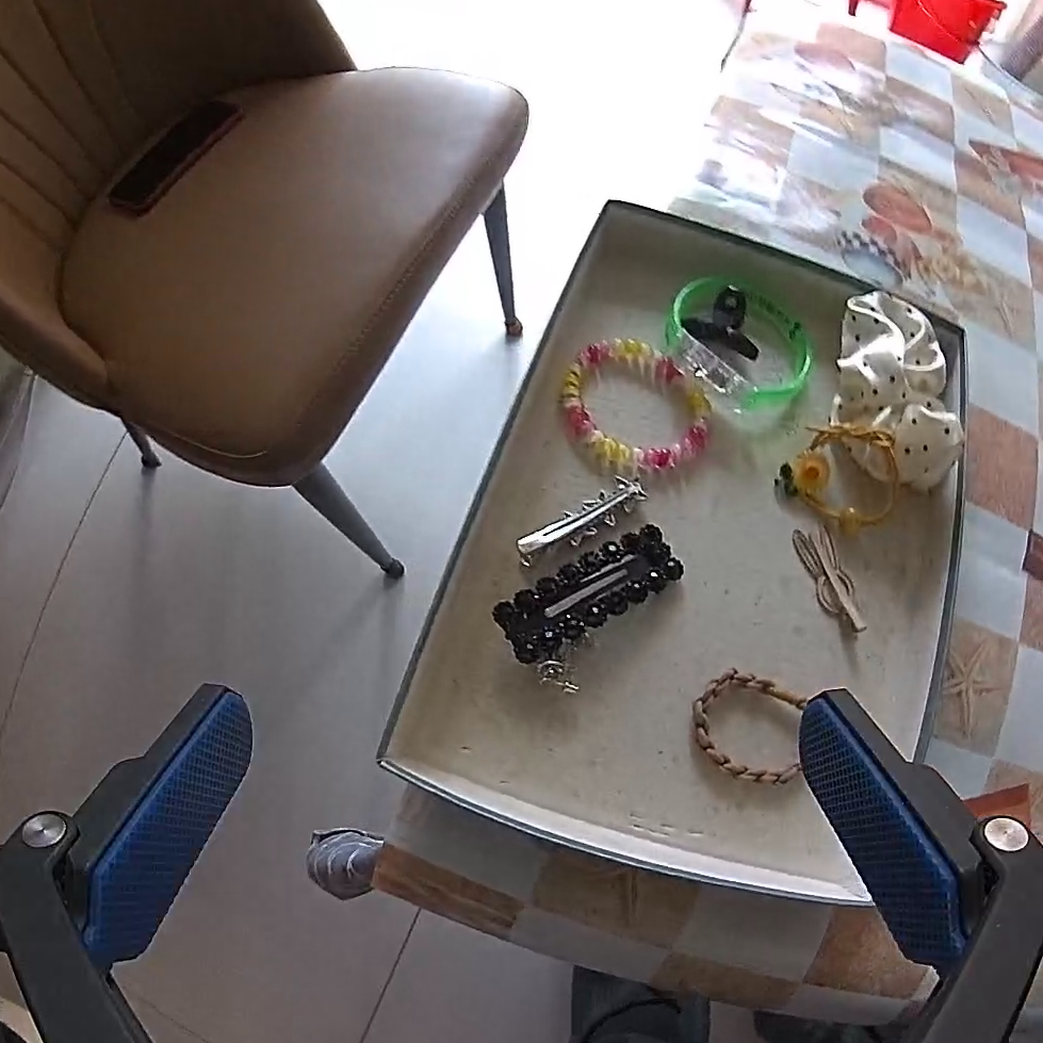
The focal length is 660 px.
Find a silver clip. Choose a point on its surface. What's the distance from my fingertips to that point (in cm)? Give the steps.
Where the fingertips would meet: pixel (520, 673), depth ≈ 13.1 cm
Silver clip: pixel (582, 521), depth ≈ 28.3 cm
Ahead = object depth - fingertip depth = 28.3 - 13.1 = 15.2 cm
Right of the fingertips ≈ 2.7 cm
Down from the fingertips ≈ -2.6 cm
Straight-line distance = √(ahead² + right² + down²) = √(15.2² + 2.7² + (-2.6)²) = 15.7 cm
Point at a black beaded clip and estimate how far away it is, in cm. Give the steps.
Position in the image: (553, 613)
Edge pixels: (508, 642), (669, 548)
Size in the image = √((669 - 508)² + (642 - 548)²) = 186 px
True size ≈ 7.9 cm
Distance = focal length × true size / size in the image = 660 × 7.9 / 186 = 28.0 cm
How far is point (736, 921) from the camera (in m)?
0.23
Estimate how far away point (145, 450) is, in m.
0.92
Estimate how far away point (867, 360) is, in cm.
27.3
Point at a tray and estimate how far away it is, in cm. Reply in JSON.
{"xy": [600, 767], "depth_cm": 25.5}
